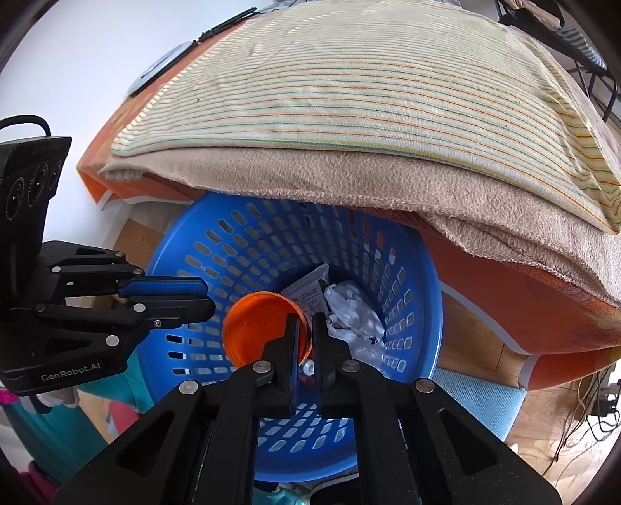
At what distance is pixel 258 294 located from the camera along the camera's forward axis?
4.68 inches

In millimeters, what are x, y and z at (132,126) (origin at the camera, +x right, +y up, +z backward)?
(-230, 176, -219)

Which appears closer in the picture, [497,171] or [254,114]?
[497,171]

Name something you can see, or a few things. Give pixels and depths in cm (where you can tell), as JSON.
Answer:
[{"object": "tan fuzzy blanket", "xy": [349, 178], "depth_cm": 10.6}, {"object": "orange sheet", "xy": [524, 310]}, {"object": "round blue plastic basket", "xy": [418, 295], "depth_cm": 13.8}, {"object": "plastic lid", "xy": [264, 330], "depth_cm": 12.3}]

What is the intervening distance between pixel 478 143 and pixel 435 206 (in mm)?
52

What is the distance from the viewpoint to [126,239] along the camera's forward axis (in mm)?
666

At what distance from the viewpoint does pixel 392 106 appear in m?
0.11

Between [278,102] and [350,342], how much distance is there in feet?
0.86

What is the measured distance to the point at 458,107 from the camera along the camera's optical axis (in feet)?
0.33

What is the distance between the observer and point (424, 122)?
10.2 centimetres

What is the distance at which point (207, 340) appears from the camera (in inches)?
10.10

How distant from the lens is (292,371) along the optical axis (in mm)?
77

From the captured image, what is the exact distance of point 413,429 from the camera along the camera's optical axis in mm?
54

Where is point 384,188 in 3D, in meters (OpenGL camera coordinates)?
(0.035, 0.031, -0.097)

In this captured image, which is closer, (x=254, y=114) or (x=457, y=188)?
(x=457, y=188)

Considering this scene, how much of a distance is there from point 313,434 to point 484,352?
329 millimetres

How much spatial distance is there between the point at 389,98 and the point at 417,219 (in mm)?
81

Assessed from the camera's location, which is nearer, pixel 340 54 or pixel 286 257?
pixel 340 54
